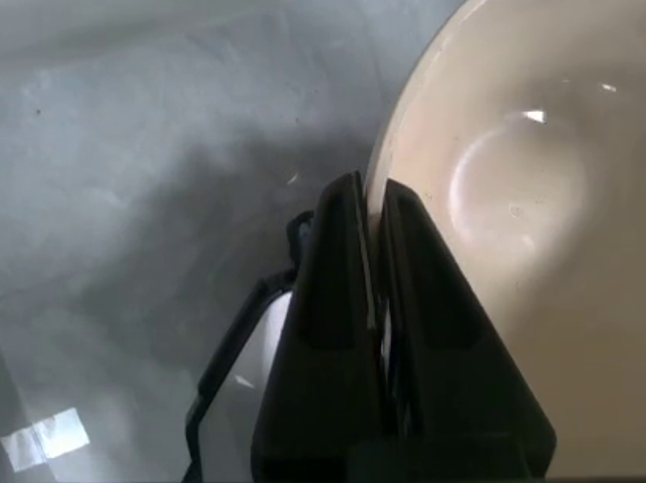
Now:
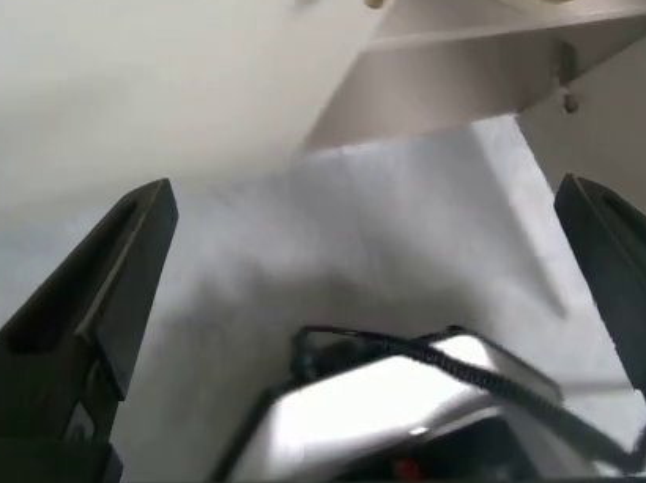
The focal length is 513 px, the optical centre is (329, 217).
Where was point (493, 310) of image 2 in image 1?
hidden
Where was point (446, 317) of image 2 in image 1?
hidden
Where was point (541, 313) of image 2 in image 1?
hidden
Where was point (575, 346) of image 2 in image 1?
hidden
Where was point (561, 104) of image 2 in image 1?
out of view
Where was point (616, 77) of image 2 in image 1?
out of view
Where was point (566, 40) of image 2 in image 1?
out of view
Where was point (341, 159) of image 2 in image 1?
out of view
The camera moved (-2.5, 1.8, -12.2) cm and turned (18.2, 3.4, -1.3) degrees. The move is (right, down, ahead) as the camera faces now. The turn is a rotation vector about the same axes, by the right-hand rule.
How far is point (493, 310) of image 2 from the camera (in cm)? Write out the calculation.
Match in image 1: hidden, so can't triangulate
Estimated depth ≈ 86.8 cm
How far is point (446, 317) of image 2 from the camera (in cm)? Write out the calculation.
Match in image 1: hidden, so can't triangulate
Estimated depth ≈ 84.3 cm
